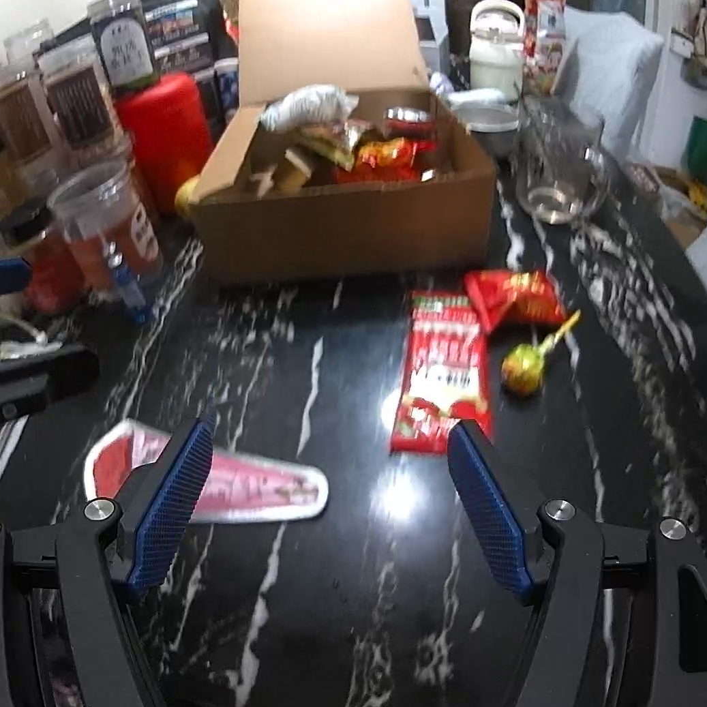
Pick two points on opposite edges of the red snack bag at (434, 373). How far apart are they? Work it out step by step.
Actual size ≈ 5.5 cm
Edge pixels: (404, 369), (488, 382)
Size in pixels = √((488 − 404)² + (382 − 369)²) = 85 px
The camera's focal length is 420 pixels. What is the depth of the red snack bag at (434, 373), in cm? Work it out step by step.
Distance from the camera = focal length × actual size ÷ size in pixels = 420 × 5.5 ÷ 85 = 27.2 cm
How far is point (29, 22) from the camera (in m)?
0.34
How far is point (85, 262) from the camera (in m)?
0.33
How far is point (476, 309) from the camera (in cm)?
28.6
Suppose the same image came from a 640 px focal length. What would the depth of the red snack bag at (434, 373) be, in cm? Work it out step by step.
Distance from the camera = focal length × actual size ÷ size in pixels = 640 × 5.5 ÷ 85 = 41.4 cm
